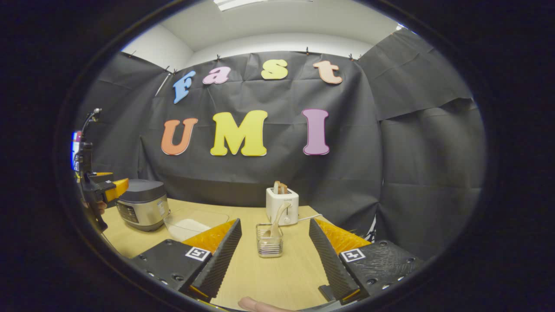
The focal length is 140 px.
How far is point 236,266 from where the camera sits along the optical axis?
0.906 feet

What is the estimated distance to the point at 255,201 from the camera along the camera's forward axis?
0.793 meters

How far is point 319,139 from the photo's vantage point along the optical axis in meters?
0.740

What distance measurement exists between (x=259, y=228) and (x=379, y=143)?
0.813 meters

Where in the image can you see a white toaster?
(275, 200)

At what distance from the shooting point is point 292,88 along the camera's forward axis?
77.1 centimetres

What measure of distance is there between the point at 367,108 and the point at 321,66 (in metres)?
0.481

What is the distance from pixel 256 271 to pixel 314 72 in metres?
1.185

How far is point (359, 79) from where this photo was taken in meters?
0.685

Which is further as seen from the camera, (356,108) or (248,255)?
(356,108)

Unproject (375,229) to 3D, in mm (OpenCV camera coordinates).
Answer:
(668, 461, 689)

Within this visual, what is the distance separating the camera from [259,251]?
33.8cm

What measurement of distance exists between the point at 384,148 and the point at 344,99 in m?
0.418

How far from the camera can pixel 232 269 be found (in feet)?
0.852

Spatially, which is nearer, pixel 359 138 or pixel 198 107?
pixel 359 138

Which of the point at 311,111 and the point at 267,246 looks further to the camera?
the point at 311,111

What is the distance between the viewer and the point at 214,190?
2.584 feet

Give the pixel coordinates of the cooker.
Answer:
(143, 210)

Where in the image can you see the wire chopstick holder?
(269, 246)

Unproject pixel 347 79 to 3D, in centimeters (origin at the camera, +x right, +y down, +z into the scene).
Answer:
(49.1, -68.9, 69.6)
